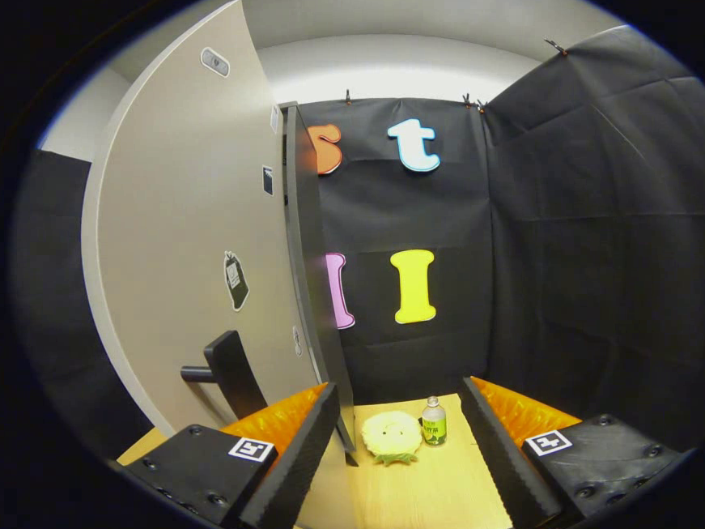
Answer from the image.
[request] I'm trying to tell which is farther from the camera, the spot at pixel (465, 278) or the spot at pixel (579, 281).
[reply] The spot at pixel (465, 278)
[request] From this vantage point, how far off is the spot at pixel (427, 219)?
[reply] Around 99.0 cm
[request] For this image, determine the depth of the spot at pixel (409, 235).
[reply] Around 99.3 cm
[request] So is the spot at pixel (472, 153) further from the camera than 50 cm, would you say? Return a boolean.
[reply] True
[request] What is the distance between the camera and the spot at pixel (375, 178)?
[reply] Around 97.8 cm
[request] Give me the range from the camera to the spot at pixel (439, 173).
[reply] Around 98.1 cm
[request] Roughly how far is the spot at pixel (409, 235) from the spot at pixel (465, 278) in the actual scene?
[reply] Around 31.1 cm
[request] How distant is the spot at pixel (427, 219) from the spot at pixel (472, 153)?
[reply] Around 41.9 cm
